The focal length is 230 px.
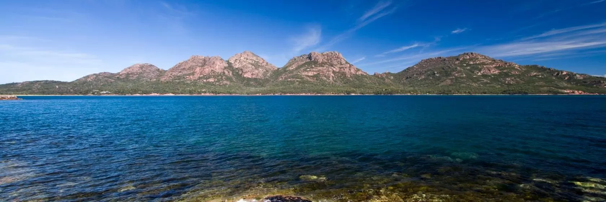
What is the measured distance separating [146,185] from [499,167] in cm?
3118

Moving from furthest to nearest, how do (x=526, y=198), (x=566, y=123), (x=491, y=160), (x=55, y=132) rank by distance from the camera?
(x=566, y=123), (x=55, y=132), (x=491, y=160), (x=526, y=198)

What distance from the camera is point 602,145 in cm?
3078

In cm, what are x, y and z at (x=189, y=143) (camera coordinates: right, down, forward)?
(-1671, 621, 3469)

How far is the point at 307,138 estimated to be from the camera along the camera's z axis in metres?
38.4

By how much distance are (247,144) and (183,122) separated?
32.5m

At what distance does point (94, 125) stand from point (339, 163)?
185ft

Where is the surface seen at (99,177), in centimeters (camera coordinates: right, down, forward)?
(-1741, 655, 2006)

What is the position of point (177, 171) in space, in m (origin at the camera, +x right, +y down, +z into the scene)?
(-11.56, 6.54, 21.64)

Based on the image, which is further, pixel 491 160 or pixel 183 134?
pixel 183 134

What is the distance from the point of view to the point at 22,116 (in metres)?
67.9

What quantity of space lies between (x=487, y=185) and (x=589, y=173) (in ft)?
36.0

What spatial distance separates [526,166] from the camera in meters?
22.7

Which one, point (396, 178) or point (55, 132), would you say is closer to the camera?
point (396, 178)

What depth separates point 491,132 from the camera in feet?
141

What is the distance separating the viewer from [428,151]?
96.5ft

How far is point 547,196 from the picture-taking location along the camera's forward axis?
15.8 m

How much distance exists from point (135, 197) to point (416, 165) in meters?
24.0

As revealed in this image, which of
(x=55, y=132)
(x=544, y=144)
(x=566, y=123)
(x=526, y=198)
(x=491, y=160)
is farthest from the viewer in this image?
(x=566, y=123)

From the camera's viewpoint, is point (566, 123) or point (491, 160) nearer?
point (491, 160)

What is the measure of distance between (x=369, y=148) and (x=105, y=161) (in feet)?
99.8

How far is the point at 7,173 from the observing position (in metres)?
20.5

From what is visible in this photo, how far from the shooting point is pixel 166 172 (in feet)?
70.7
